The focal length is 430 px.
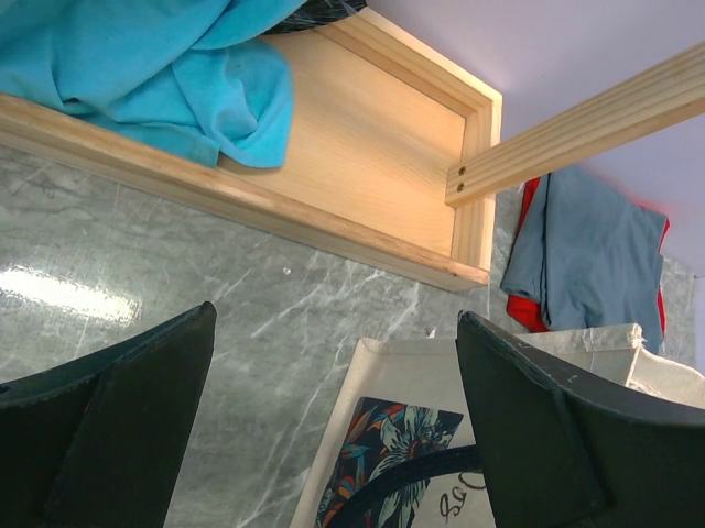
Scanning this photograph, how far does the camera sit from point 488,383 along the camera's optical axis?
0.114 m

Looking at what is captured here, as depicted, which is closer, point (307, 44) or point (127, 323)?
point (127, 323)

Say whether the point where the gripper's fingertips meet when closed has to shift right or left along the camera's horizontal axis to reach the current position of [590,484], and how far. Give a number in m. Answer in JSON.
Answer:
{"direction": "right", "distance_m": 0.042}

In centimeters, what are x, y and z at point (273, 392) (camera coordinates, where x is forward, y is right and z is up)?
(37.0, -6.6, -10.8)

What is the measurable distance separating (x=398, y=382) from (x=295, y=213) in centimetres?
16.0

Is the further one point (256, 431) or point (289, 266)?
point (289, 266)

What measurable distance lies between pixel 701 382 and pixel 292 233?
299 mm

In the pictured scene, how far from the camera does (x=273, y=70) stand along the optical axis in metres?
0.377

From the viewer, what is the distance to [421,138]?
0.493m

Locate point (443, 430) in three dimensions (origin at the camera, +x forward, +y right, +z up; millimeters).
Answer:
(271, 58, -104)

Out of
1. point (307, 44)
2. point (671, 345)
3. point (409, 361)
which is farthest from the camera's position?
point (671, 345)

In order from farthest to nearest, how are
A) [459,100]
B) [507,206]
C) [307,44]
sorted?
[507,206]
[459,100]
[307,44]

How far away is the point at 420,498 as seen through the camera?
0.786ft

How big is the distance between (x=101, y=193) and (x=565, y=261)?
49.6 centimetres

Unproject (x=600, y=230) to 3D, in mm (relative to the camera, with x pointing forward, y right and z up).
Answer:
(564, 330, 48)

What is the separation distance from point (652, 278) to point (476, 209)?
35.5 cm

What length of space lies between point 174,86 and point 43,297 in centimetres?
18.1

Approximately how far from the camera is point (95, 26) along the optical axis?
277 millimetres

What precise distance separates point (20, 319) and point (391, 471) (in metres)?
0.264

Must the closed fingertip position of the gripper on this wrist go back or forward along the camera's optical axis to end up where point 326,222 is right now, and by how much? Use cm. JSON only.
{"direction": "forward", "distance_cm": 21.1}

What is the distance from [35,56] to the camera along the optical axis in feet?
0.854

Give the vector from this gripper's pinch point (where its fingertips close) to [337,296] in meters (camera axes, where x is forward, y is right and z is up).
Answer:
(0.266, -0.007, -0.011)

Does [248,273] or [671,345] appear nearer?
[248,273]

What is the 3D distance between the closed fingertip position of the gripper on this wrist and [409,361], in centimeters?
22.3

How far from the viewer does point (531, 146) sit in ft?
1.314

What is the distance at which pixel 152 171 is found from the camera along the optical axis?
30.1 centimetres

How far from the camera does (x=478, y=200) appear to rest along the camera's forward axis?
0.471m
